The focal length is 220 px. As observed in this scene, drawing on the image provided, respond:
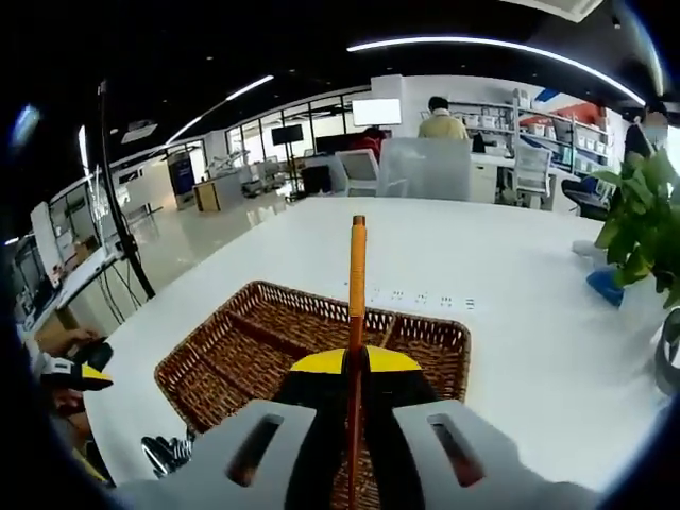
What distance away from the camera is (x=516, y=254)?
426 mm

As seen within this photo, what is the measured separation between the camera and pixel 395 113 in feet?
7.861

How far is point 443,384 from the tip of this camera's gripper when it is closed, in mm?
159

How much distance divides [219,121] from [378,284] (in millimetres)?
6559

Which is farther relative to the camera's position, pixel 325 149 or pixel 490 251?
pixel 325 149

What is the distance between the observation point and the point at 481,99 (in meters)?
2.974

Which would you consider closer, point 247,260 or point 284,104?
point 247,260

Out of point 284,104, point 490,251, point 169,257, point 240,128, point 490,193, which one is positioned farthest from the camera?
point 240,128

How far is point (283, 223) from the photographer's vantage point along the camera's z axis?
0.768 metres

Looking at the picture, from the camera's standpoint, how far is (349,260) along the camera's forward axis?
49.4cm

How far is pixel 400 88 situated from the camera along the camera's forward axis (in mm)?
3619

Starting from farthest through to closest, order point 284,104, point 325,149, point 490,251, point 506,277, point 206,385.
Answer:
point 284,104 → point 325,149 → point 490,251 → point 506,277 → point 206,385

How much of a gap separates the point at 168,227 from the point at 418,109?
586.9 cm

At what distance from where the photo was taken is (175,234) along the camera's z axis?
11.151 feet

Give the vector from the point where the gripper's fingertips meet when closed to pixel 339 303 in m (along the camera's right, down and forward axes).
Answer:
(-0.028, 0.020, 0.170)

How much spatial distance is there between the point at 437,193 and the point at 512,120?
12.454ft

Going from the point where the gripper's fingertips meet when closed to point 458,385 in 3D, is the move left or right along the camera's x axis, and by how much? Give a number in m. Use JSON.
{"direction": "right", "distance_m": 0.095}

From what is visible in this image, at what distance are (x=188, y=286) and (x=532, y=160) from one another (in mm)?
2667

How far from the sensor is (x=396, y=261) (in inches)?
18.57

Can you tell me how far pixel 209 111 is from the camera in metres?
3.709

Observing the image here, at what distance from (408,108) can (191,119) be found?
501.7 centimetres

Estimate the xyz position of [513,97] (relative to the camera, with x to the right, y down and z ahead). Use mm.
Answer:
(2935, -2731, 2560)

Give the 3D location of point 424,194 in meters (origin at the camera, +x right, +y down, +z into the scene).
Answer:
(0.326, -0.237, 0.952)

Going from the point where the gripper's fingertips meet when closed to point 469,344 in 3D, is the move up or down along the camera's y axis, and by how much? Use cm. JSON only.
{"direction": "down", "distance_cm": 4.9}

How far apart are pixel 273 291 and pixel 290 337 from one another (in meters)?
0.091

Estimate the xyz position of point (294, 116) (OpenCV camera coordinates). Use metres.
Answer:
(-1.395, -3.239, 4.737)

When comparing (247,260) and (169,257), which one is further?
(169,257)
